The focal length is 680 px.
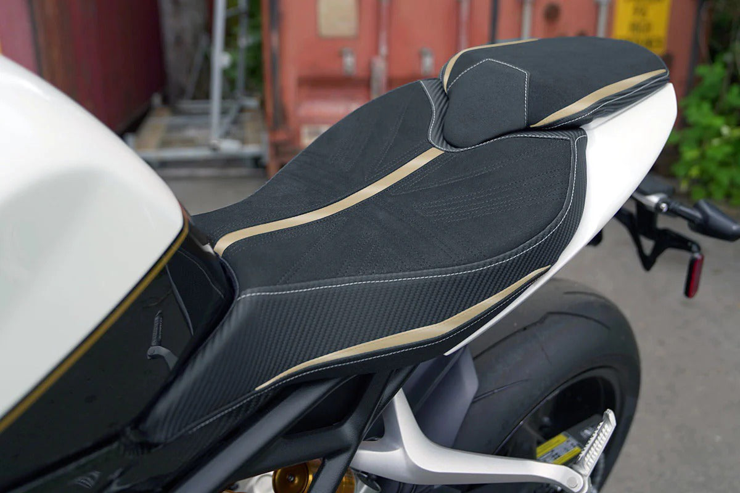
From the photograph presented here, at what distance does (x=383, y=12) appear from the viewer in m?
3.63

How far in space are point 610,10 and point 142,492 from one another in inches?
141

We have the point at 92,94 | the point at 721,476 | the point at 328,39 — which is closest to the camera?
the point at 721,476

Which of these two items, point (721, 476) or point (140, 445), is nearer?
point (140, 445)

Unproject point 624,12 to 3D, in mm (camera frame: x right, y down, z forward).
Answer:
(1349, -1241, 3600)

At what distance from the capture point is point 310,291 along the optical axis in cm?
81

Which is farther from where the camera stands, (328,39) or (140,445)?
(328,39)

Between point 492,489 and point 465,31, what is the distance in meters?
2.96

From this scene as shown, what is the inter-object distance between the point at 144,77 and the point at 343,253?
18.8 feet

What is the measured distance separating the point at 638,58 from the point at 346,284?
687mm

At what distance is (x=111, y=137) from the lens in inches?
29.8

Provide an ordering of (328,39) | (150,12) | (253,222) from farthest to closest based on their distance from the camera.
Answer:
(150,12)
(328,39)
(253,222)

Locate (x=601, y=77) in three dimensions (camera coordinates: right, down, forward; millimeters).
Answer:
(364, -265, 1068)

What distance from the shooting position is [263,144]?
14.1ft

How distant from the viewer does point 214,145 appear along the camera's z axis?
13.9 feet

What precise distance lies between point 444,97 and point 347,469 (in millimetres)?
625

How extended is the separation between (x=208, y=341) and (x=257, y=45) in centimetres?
589

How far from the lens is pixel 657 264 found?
3041 mm

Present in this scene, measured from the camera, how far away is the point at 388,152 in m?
1.10

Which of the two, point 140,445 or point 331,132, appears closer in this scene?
point 140,445

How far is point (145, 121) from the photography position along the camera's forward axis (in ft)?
18.0

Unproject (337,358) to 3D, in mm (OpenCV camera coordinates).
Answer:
(-39, 134, 812)

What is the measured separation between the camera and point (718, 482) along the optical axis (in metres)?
1.80
